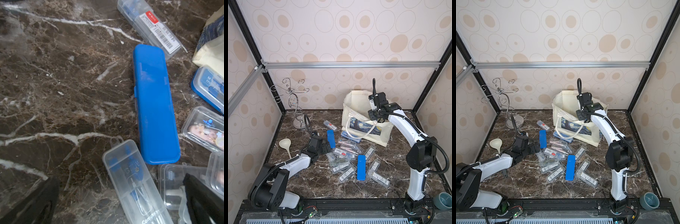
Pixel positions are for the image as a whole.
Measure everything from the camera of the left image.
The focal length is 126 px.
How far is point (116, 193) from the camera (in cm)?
14.5
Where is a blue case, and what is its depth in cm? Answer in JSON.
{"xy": [154, 104], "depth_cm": 16.8}
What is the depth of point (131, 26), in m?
0.216
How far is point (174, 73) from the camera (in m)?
0.212
